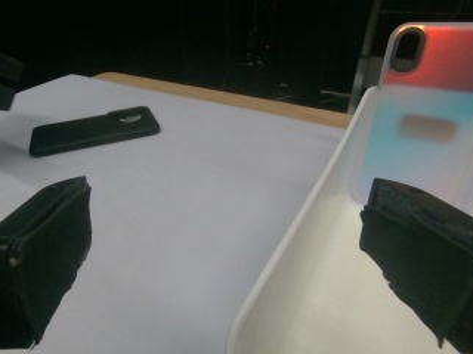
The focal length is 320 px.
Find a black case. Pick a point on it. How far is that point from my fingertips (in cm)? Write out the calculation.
Where the fingertips would meet: pixel (218, 195), depth ~ 11.2 cm
Black case: pixel (95, 132), depth ~ 41.8 cm
Forward = object depth - fingertip depth = 41.8 - 11.2 = 30.6 cm
Right of the fingertips ~ -13.6 cm
Down from the fingertips ~ -6.4 cm
Straight-line distance = sqrt(forward**2 + right**2 + down**2) = sqrt(30.6**2 + (-13.6)**2 + (-6.4)**2) = 34.1 cm
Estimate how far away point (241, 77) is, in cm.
176.1
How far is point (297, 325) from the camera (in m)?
0.197
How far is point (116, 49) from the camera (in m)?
1.586
